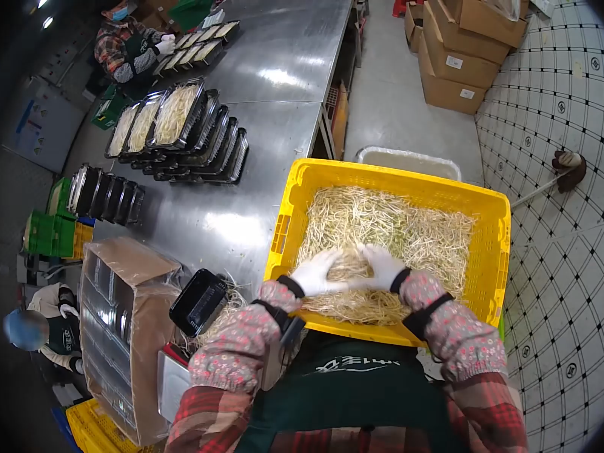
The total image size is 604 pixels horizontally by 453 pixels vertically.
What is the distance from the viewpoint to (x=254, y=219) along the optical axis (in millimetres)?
644

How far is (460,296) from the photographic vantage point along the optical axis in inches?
22.37

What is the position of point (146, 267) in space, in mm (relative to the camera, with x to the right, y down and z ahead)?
(-467, 124, 576)

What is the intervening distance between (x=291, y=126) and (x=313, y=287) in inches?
19.23

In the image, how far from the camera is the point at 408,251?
2.111 ft

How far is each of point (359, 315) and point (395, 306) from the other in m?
0.103

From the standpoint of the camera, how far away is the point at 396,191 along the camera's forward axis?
0.614m

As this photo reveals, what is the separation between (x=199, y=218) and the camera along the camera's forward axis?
0.702 meters

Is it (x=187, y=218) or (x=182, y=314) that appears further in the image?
(x=187, y=218)

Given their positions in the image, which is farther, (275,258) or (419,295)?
(275,258)

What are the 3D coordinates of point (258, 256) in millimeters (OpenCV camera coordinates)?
(-121, 82, 628)

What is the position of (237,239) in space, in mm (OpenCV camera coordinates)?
(-184, 37, 649)

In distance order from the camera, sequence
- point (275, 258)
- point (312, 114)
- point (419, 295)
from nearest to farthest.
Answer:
point (419, 295) < point (275, 258) < point (312, 114)

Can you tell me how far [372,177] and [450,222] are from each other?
307 millimetres

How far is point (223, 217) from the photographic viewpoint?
26.40 inches

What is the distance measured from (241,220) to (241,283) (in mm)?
179

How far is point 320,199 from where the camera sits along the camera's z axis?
2.293ft

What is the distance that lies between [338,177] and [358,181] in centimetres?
5.7

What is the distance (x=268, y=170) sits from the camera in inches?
26.56

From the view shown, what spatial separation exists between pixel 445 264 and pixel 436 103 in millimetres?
1491

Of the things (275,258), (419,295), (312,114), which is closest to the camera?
(419,295)

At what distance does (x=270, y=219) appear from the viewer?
631 mm
